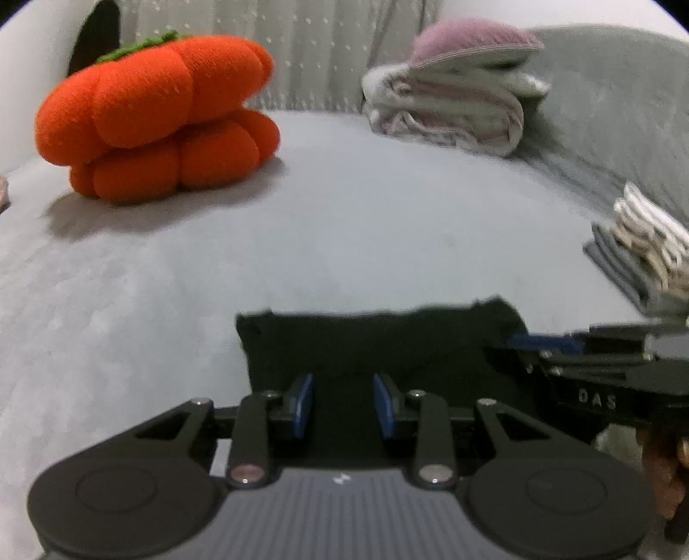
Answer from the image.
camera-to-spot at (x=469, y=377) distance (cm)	17.3
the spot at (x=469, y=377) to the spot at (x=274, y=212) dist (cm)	29.1
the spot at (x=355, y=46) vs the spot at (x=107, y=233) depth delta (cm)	144.7
